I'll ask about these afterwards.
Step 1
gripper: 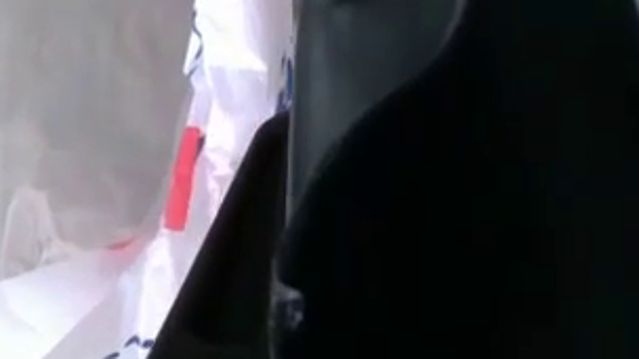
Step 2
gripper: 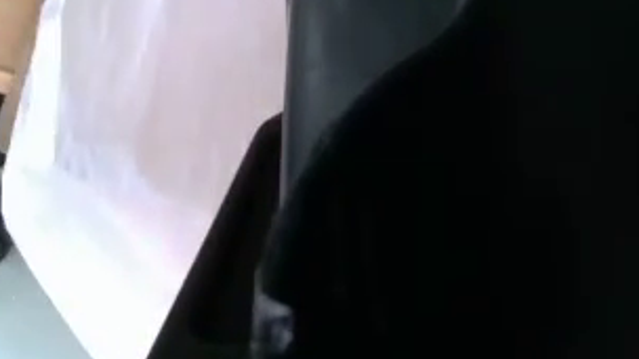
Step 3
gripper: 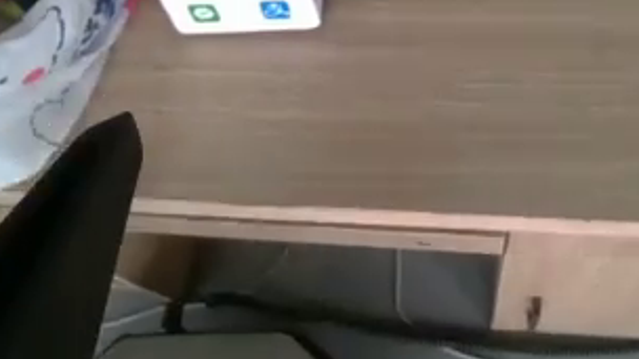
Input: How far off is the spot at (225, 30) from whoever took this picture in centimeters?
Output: About 43.3 cm
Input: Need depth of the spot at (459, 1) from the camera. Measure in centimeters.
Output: About 42.0 cm
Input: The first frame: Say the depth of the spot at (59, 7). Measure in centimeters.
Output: About 32.4 cm
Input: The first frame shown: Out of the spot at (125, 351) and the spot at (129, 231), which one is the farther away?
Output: The spot at (129, 231)
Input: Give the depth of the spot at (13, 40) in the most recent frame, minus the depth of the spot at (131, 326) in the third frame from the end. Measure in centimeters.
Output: 17.4 cm
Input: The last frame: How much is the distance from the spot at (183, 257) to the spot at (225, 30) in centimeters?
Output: About 75.7 cm
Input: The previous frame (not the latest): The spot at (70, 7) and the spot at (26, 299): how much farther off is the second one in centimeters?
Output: About 144.1 cm
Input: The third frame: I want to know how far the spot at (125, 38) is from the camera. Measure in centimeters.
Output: About 45.6 cm
